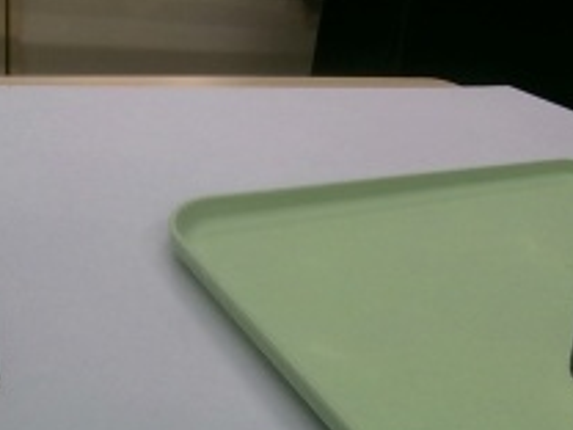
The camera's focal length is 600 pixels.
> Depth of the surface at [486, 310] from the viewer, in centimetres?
Approx. 28.0 cm
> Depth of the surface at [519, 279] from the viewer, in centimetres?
Approx. 31.4 cm
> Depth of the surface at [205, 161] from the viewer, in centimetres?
Approx. 37.0 cm
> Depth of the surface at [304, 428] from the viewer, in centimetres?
Approx. 19.6 cm
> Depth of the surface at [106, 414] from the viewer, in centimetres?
Approx. 18.0 cm
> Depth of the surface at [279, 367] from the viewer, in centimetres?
Approx. 20.9 cm
